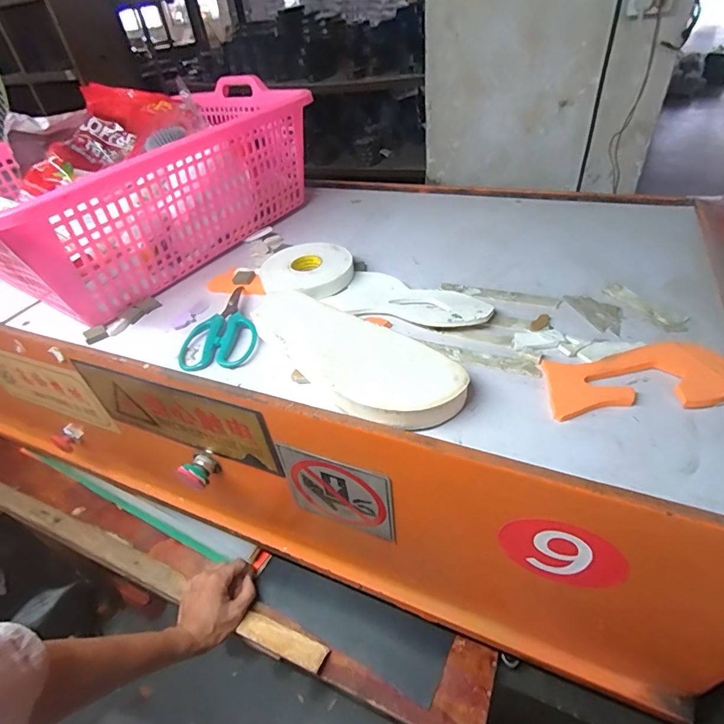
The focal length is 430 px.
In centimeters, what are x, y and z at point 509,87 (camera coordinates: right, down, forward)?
(40.6, -75.5, 118.9)

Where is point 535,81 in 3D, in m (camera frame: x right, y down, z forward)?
(0.461, -0.747, 1.149)

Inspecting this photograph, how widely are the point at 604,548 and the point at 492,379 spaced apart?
162mm

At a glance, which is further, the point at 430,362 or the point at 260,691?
the point at 260,691

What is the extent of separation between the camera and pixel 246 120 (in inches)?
23.47

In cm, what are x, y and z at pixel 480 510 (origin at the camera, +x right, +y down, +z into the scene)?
(10.4, 13.0, 37.8)

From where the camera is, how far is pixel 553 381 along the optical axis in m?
0.40

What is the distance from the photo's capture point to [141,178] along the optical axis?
510mm

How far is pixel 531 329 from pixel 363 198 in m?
0.46

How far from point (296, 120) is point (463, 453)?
0.60m

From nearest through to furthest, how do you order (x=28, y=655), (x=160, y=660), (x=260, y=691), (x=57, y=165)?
(x=28, y=655), (x=160, y=660), (x=57, y=165), (x=260, y=691)

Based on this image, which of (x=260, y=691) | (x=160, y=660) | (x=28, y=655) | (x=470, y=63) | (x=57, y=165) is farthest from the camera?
(x=260, y=691)

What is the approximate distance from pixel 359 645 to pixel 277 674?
99.1 cm

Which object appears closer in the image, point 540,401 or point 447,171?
point 540,401

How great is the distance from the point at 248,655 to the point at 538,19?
1.99 meters

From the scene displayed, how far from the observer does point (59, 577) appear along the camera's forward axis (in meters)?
1.39

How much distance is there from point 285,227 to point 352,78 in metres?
1.61

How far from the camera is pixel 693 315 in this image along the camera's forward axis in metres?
0.44

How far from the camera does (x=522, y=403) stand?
1.266 feet

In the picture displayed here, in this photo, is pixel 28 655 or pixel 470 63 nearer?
pixel 28 655

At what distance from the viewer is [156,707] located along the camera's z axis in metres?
1.30

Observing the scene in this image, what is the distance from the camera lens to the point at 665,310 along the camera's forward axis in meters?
0.45

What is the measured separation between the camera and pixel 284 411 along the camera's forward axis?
400 millimetres
